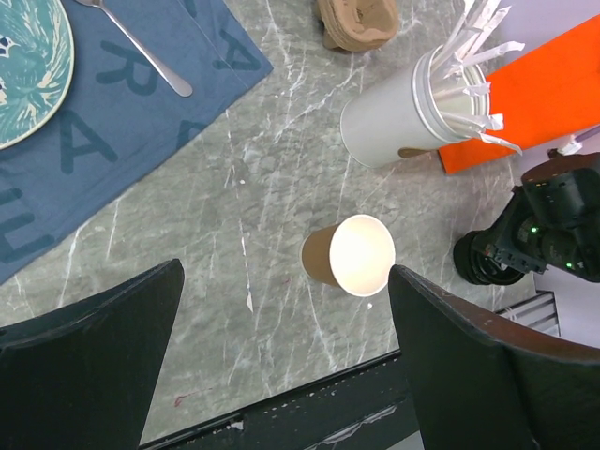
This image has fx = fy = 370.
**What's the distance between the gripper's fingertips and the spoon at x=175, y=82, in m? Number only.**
0.329

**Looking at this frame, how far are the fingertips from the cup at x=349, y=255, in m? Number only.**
0.269

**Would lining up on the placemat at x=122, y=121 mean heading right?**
no

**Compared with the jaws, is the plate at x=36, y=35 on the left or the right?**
left

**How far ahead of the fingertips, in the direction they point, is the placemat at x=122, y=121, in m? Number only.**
0.231

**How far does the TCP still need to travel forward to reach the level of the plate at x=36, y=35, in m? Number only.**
0.253

